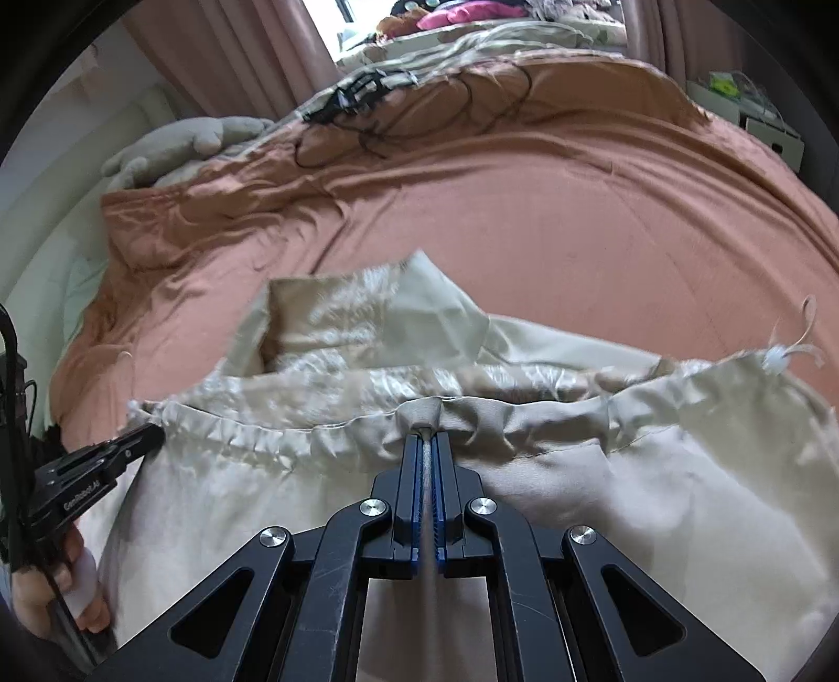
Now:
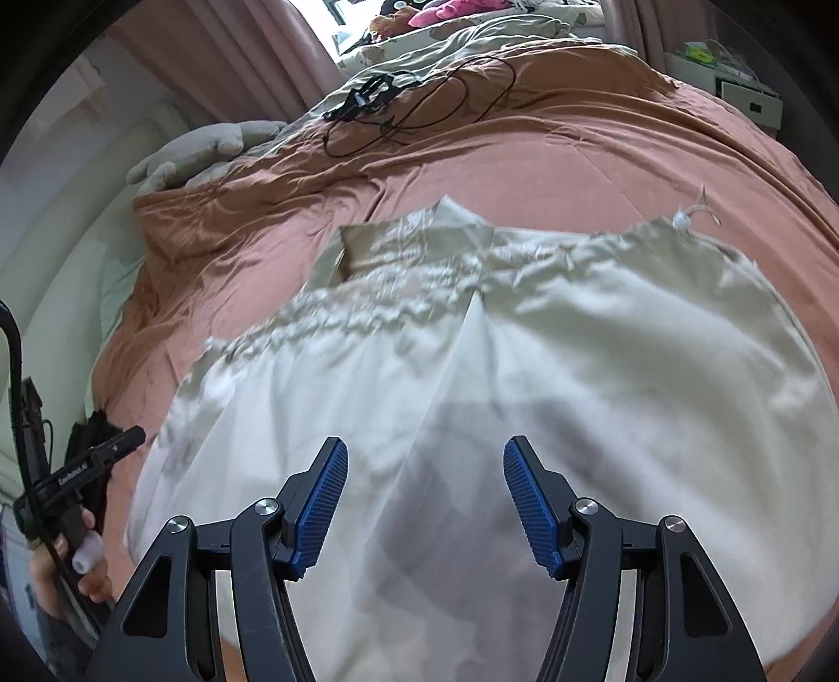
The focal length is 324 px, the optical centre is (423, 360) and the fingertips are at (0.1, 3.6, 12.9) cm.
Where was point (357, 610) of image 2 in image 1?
out of view
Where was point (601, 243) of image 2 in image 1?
[662, 388]
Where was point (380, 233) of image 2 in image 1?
[325, 294]
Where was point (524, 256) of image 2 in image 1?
[536, 388]
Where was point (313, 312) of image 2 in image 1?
[222, 412]
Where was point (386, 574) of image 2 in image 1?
out of view
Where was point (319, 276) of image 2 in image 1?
[237, 352]
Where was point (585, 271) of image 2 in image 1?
[633, 437]
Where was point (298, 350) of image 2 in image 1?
[202, 470]
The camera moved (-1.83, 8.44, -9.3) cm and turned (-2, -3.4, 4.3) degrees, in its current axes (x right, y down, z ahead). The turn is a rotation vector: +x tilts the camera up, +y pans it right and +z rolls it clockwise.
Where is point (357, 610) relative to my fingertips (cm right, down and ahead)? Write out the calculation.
Match in image 1: out of view, so can't triangulate
Depth by eye ≈ 14.2 cm
Right of the camera ≈ -3.8 cm
Down from the camera ≈ 14.4 cm
Offset = (right, down, depth) − fingertips = (-3.8, 14.4, 14.2) − (0.1, 3.6, 12.9) = (-3.9, 10.8, 1.3) cm
Would the fingertips close on that exact spot? no
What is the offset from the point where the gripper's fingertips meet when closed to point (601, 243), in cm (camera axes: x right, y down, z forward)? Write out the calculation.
Match in image 1: (662, 388)
Lens distortion: too large to triangulate
Depth by eye ≈ 20.7 cm
Right of the camera ≈ 13.6 cm
Down from the camera ≈ -8.9 cm
Offset = (right, down, depth) − fingertips = (13.6, -8.9, 20.7) − (0.1, 3.6, 12.9) = (13.5, -12.5, 7.8) cm
Would the fingertips close on that exact spot? no
